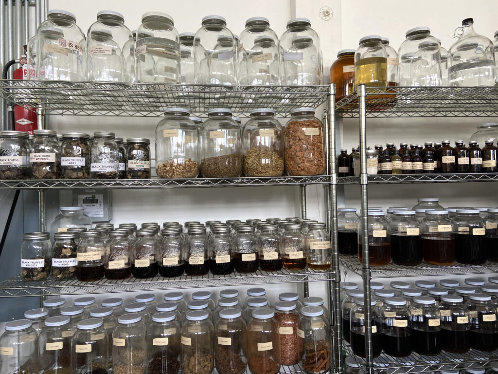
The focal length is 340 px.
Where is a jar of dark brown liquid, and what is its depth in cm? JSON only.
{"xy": [396, 327], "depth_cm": 131.3}
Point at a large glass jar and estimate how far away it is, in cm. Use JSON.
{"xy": [157, 49], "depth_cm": 123.4}
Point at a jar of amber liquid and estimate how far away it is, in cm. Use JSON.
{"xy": [344, 73], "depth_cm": 147.4}
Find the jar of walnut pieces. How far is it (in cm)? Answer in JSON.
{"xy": [304, 143], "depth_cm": 125.8}
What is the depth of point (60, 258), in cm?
118.2
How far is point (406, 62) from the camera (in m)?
1.464
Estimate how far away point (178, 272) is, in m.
1.224
